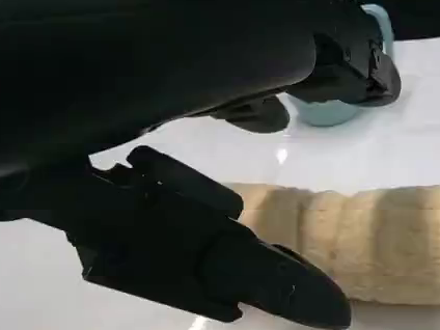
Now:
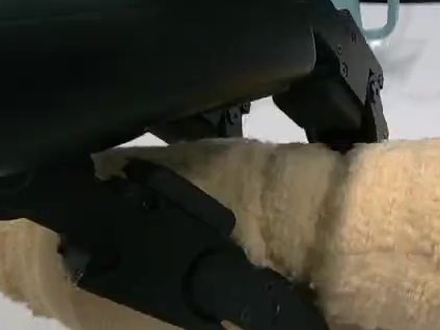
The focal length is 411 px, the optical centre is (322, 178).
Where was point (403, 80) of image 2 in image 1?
[401, 114]
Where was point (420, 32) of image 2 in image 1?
[414, 67]
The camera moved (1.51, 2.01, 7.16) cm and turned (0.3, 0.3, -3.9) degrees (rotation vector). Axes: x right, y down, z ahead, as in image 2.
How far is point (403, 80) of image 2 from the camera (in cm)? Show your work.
Match in image 1: (401, 114)
Lens distortion: small
Corrected for the turn = (401, 114) rotated by (-0.3, -0.3, 3.9) degrees = (403, 122)
Disparity in y = 122 - 80 = 42 px
Pixels from centre = 122 - 178 = -56 px
Depth = (focal length * move down - pixels from centre * move ahead) / disparity = (411 * 2.01 - (-56) * 7.16) / 42 = (826.11 - (-400.96)) / 42 = 1227.07 / 42 = 29.2 cm
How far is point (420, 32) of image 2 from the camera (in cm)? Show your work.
Match in image 1: (414, 67)
Lens distortion: small
Corrected for the turn = (414, 67) rotated by (-0.3, -0.3, 3.9) degrees = (419, 76)
Disparity in y = 76 - 32 = 44 px
Pixels from centre = 76 - 178 = -102 px
Depth = (focal length * move down - pixels from centre * move ahead) / disparity = (411 * 2.01 - (-102) * 7.16) / 44 = (826.11 - (-730.32)) / 44 = 1556.43 / 44 = 35.4 cm
